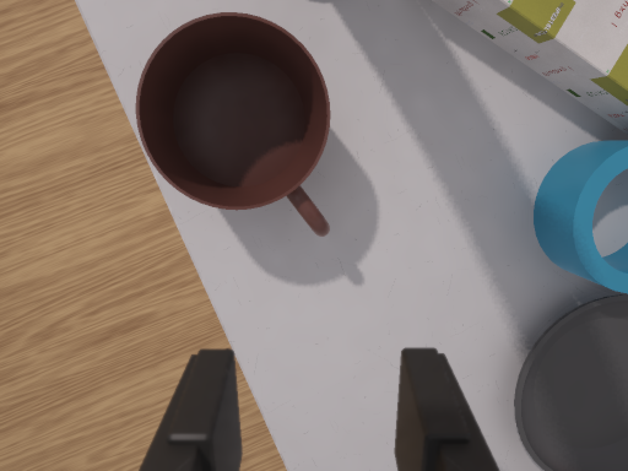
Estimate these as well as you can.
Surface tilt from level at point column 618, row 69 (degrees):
0°
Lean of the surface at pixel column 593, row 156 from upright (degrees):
0°
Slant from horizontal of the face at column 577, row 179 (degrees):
90°
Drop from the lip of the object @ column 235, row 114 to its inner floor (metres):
0.086 m
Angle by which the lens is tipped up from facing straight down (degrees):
12°
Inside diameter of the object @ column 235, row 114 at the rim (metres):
0.092 m
